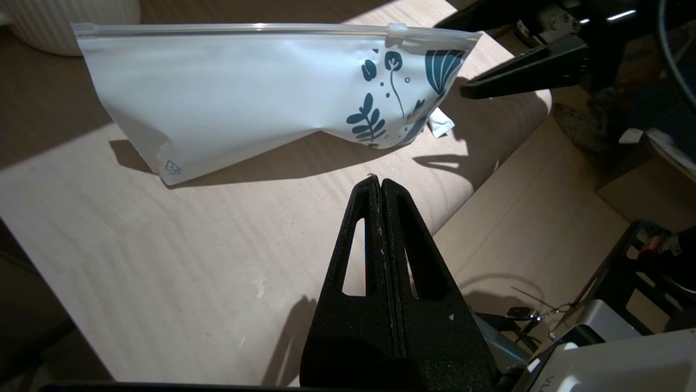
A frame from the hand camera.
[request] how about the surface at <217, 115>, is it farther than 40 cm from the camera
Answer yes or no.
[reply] No
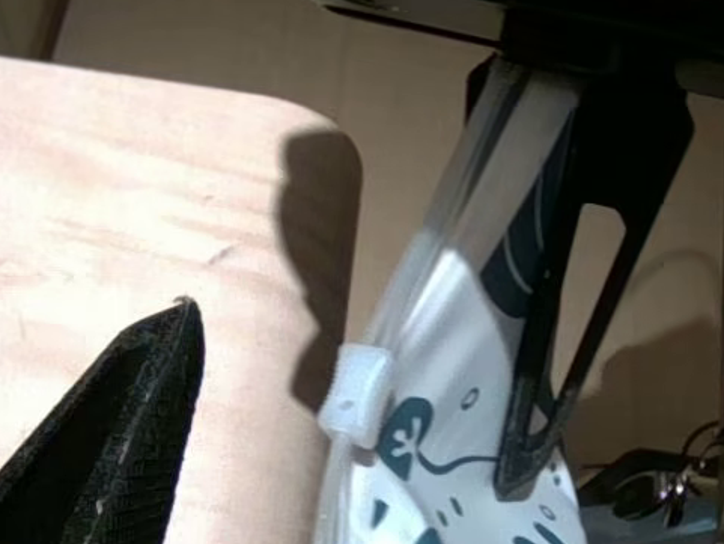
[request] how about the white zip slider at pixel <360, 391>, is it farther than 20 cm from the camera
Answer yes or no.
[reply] No
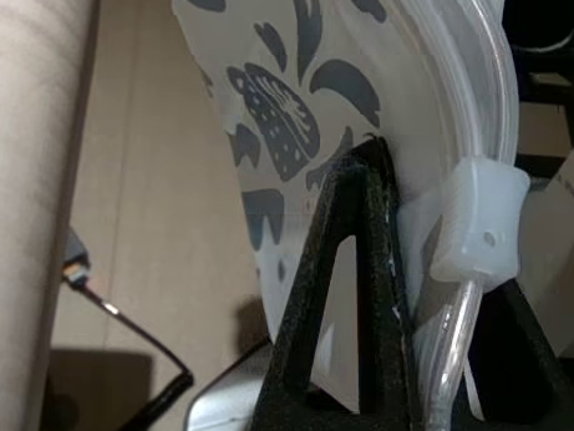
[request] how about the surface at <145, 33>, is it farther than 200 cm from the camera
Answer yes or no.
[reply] No
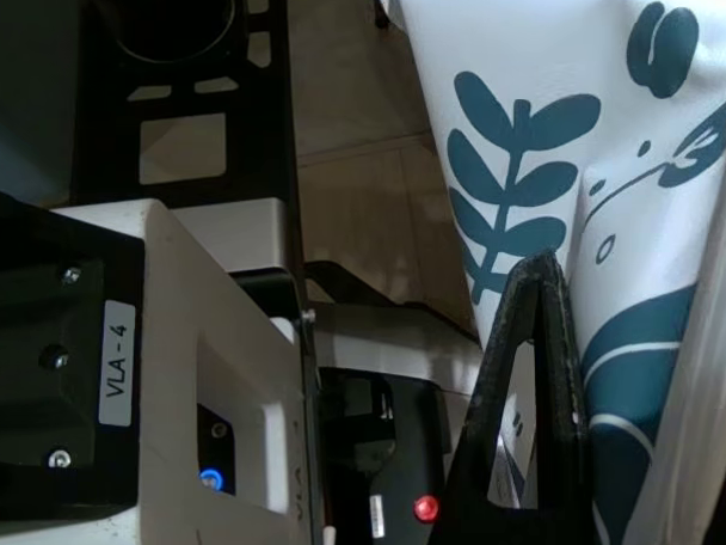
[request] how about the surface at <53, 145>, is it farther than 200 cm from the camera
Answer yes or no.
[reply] No
